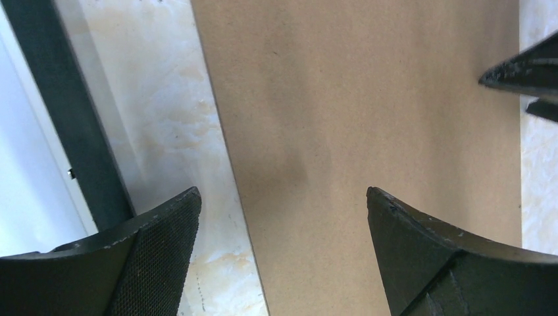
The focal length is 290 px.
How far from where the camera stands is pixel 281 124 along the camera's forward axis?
0.562ft

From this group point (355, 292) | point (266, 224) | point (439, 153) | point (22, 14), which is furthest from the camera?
point (439, 153)

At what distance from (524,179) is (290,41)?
0.313 m

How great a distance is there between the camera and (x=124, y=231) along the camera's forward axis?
3.47 inches

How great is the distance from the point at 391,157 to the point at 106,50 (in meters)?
0.191

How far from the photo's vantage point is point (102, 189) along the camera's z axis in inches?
5.22

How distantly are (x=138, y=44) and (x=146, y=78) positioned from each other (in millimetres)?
16

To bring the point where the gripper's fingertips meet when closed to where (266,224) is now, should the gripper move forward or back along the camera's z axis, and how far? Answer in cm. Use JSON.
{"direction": "forward", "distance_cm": 2.5}

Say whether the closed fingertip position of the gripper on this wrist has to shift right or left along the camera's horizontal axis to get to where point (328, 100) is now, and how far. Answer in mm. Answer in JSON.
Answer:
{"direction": "right", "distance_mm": 29}

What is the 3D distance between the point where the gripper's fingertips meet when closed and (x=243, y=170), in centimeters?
3.0

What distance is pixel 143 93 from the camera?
0.449 feet

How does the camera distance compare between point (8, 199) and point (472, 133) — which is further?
point (472, 133)

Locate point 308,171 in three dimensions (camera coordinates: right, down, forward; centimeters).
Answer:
(1.6, 0.9, 18.4)

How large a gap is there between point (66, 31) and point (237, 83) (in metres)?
0.078

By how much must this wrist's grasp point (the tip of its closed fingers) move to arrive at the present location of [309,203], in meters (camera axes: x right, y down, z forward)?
(0.017, 0.011, 0.038)

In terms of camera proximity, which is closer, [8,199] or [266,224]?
[8,199]

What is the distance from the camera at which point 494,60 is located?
0.262m

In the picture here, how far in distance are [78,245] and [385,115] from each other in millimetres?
193

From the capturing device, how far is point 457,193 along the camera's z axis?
0.259 meters

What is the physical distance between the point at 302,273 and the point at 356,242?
48 mm

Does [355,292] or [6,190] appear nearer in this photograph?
[6,190]

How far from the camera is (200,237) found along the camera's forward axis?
157mm

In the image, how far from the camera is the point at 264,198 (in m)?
0.172

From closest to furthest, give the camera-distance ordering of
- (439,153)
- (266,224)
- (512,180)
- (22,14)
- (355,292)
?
(22,14) < (266,224) < (355,292) < (439,153) < (512,180)

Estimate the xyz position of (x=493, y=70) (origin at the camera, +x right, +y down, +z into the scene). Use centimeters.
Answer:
(17.9, -7.5, 24.0)

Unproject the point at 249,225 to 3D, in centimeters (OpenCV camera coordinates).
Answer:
(-2.1, 4.0, 16.9)

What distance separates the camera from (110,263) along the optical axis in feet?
0.237
